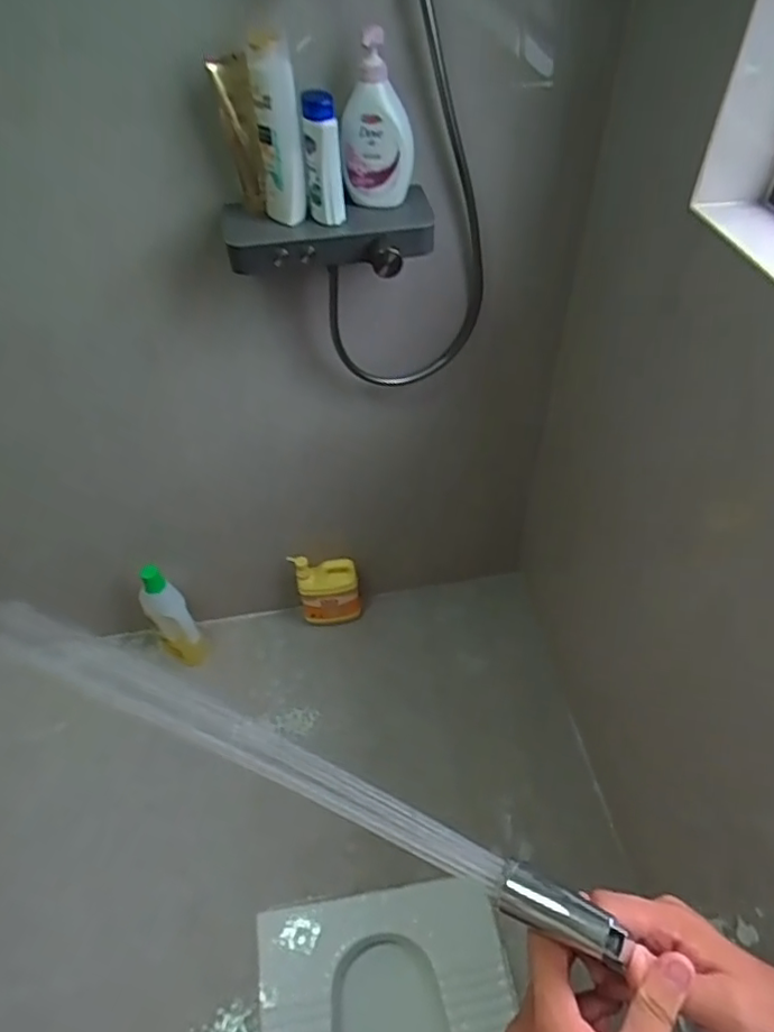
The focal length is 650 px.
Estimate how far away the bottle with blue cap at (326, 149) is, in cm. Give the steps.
Endpoints: (316, 89), (329, 226)
Real size ≈ 18.3 cm
Apparent size = √((329 - 316)² + (226 - 89)²) = 138 px
Depth = focal length · real size / apparent size = 650 · 18.3 / 138 = 86.2 cm
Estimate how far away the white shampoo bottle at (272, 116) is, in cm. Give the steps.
Endpoints: (264, 29), (290, 227)
Real size ≈ 25.6 cm
Apparent size = √((290 - 264)² + (227 - 29)²) = 200 px
Depth = focal length · real size / apparent size = 650 · 25.6 / 200 = 83.2 cm
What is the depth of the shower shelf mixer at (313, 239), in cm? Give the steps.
Endpoints: (225, 247), (435, 226)
Real size ≈ 29.9 cm
Apparent size = √((435 - 225)² + (247 - 226)²) = 211 px
Depth = focal length · real size / apparent size = 650 · 29.9 / 211 = 92.1 cm
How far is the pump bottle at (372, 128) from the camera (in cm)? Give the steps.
Endpoints: (377, 25), (377, 208)
Real size ≈ 24.1 cm
Apparent size = 208 - 25 = 183 px
Depth = focal length · real size / apparent size = 650 · 24.1 / 183 = 85.6 cm
